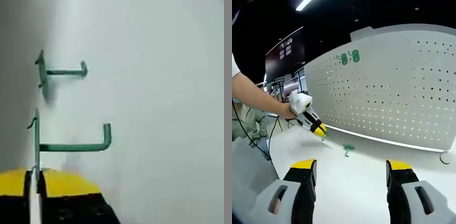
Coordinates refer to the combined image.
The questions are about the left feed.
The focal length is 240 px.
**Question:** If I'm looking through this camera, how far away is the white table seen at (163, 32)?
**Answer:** ~9.7 in

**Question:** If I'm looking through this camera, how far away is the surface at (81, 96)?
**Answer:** ~7.9 in

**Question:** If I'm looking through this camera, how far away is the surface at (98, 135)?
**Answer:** ~7.4 in

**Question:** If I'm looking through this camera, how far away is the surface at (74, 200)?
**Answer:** ~3.3 in

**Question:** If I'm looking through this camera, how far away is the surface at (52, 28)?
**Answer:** ~9.3 in

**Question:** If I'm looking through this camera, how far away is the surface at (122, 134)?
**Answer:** ~7.5 in

